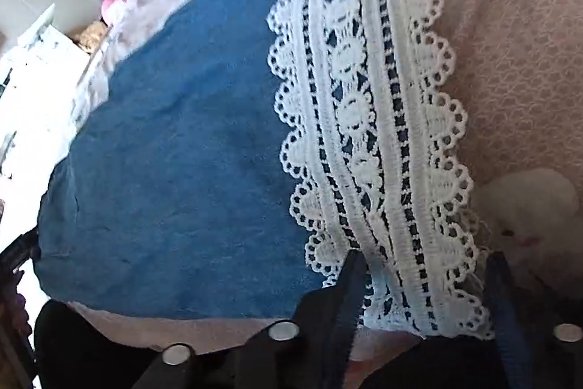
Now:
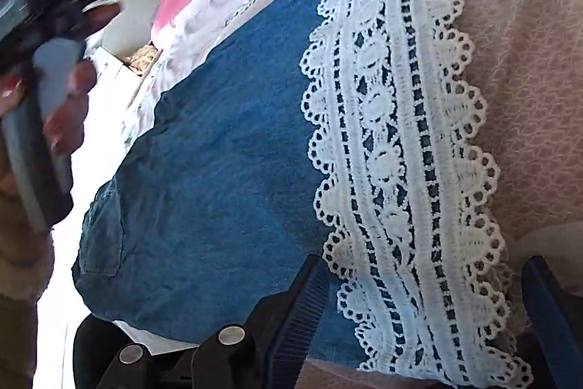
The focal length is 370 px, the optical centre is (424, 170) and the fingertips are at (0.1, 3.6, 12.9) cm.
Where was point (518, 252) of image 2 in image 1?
[484, 197]
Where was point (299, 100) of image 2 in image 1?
[265, 55]
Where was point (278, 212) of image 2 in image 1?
[242, 168]
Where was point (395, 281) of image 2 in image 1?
[364, 229]
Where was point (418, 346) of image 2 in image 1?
[386, 297]
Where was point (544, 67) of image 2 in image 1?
[508, 25]
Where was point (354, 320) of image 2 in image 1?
[322, 273]
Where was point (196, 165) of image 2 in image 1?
[152, 130]
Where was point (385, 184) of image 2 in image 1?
[354, 132]
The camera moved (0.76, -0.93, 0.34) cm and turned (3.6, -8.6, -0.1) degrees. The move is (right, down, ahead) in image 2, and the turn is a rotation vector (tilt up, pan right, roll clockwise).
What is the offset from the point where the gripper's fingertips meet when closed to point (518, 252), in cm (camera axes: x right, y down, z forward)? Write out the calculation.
Same point in image 1: (484, 197)
Lens distortion: small
With the camera's turn undone = (484, 197) rotated by (-3.6, 8.6, 0.1) degrees = (543, 222)
Parallax in y = 222 − 252 = -30 px
Pixels from centre = 222 − 170 = 52 px
Depth = (focal length × move down − pixels from centre × move ahead) ÷ parallax = (370 × (-0.93) − 52 × 0.34) ÷ (-30) = (-344.1 − 17.68) ÷ (-30) = -361.78 ÷ (-30) = 12.1 cm
Right of the camera ≈ 3.2 cm
Down from the camera ≈ 2.8 cm
From the fingertips = (right, down, depth) − fingertips = (3.2, 2.8, 12.1) − (0.1, 3.6, 12.9) = (3.1, -0.8, -0.8) cm
Is that point where the fingertips would close? maybe
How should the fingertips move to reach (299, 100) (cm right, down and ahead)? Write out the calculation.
Same point in image 1: (265, 55)
Lens distortion: too large to triangulate
Estimated depth ≈ 16.3 cm
Right of the camera ≈ -5.8 cm
Down from the camera ≈ -3.3 cm
From the fingertips = (right, down, depth) − fingertips = (-5.8, -3.3, 16.3) − (0.1, 3.6, 12.9) = (-5.9, -6.9, 3.4) cm
Is that point where the fingertips would close? no
